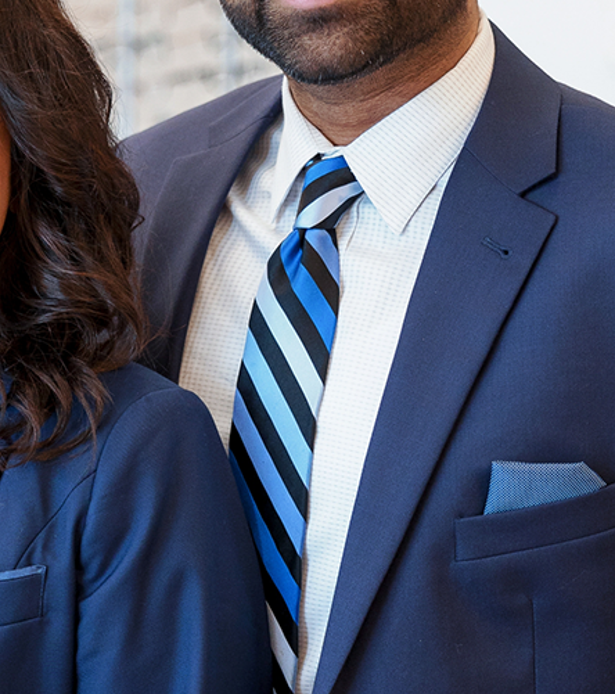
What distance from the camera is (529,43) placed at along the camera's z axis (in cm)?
480

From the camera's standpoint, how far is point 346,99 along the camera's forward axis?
1.54 metres

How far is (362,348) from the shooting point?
1530 millimetres

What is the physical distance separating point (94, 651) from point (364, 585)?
0.69 feet

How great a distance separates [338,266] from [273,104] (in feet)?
0.85

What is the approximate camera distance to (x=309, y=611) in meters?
1.50

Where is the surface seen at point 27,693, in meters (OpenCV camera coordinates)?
(-0.21, 0.26, 1.41)

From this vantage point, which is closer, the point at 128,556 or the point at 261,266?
the point at 128,556

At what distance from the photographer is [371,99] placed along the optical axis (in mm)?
1544

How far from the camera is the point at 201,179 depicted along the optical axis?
173 cm

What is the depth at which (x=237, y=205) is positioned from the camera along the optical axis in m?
1.71

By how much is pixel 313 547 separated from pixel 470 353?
21 centimetres

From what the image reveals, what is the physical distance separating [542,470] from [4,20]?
1.81ft

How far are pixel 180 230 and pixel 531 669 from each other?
20.7 inches

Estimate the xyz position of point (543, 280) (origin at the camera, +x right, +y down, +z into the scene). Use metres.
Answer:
(0.18, -0.05, 1.46)

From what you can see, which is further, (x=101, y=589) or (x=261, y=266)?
(x=261, y=266)

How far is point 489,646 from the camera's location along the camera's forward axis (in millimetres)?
1440

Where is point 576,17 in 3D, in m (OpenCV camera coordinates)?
(0.67, -0.82, 4.68)

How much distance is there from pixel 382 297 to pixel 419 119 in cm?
15

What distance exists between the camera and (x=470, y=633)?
4.71 feet
